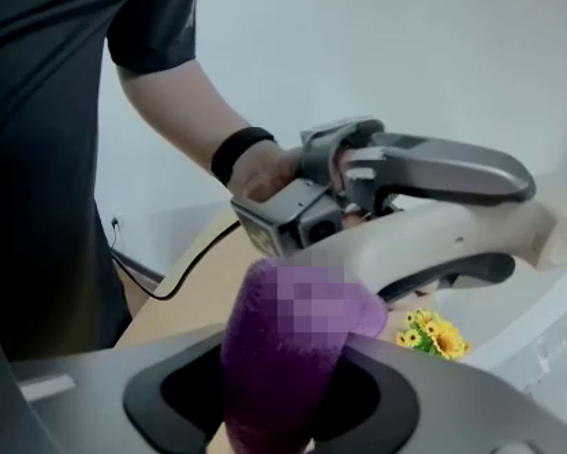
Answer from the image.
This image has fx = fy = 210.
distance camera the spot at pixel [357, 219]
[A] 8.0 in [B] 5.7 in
B

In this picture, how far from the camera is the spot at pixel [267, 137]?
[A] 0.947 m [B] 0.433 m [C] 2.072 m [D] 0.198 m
D

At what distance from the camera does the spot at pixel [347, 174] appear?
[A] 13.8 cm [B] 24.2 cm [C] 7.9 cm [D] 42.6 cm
A

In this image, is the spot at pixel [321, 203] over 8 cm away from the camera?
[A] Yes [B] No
A

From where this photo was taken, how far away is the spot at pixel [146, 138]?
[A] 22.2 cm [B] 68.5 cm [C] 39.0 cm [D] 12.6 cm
B

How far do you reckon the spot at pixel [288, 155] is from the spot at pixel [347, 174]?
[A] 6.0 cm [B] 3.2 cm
A

